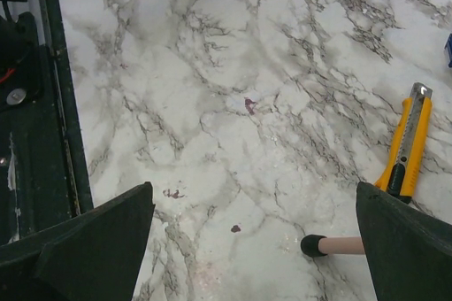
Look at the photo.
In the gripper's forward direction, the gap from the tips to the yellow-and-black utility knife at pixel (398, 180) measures 0.100 m.
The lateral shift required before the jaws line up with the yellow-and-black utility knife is 0.128 m to the right.
